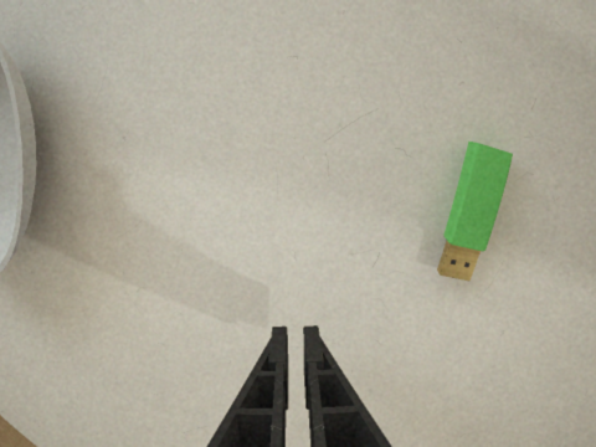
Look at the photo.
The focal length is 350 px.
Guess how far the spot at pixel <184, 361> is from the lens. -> 147 mm
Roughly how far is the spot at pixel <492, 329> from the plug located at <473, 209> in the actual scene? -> 55 mm
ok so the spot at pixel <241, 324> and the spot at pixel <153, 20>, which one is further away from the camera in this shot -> the spot at pixel <241, 324>
